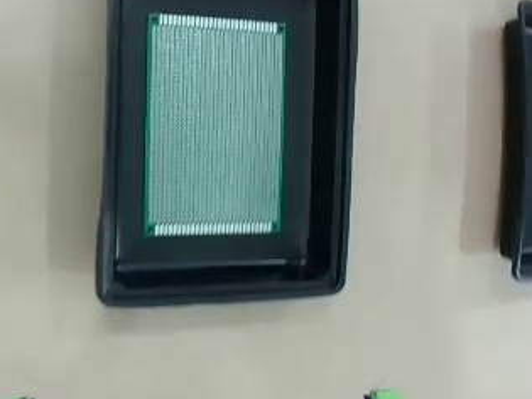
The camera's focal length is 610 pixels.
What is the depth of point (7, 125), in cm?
30.4
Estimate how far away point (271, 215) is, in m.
0.350
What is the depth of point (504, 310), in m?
0.416
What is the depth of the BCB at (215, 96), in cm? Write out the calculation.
Actual size ≈ 12.2 cm
Edges: (212, 235), (217, 17)
Apparent size = √((217 − 212)² + (235 − 17)²) = 218 px
Depth = focal length × actual size ÷ apparent size = 610 × 12.2 ÷ 218 = 34.1 cm
